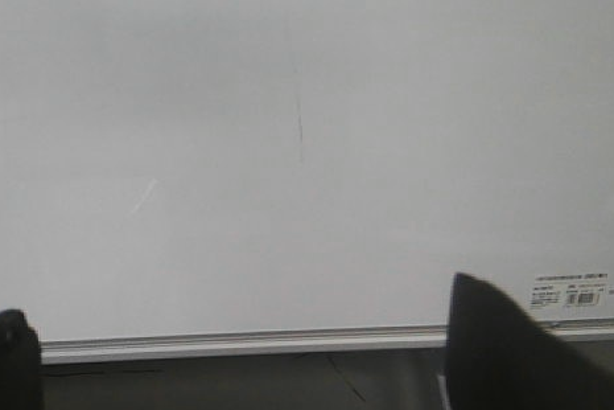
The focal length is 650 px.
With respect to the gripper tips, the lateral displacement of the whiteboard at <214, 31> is 1.5 cm to the left.
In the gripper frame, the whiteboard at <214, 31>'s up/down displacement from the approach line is 2.2 cm up.
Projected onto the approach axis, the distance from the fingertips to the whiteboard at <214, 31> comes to 24.2 cm.
